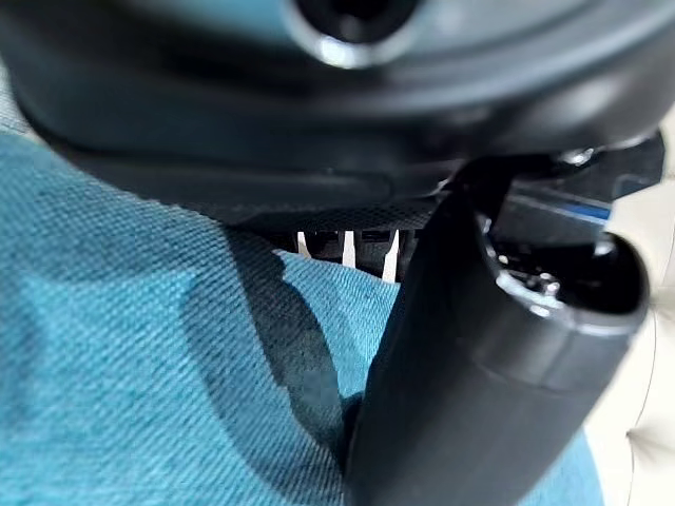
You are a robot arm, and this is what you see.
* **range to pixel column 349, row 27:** 44 mm
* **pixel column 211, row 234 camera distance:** 80 mm
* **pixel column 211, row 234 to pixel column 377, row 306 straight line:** 58 mm
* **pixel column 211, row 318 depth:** 75 mm
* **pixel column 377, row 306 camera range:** 112 mm
